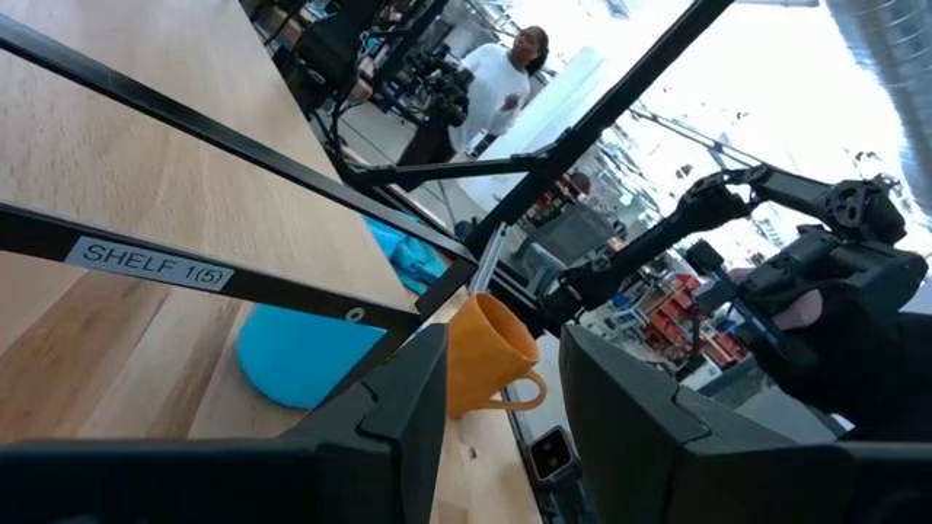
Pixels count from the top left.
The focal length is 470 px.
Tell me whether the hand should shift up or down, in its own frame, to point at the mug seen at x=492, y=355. down
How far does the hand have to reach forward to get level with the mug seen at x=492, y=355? 276 mm
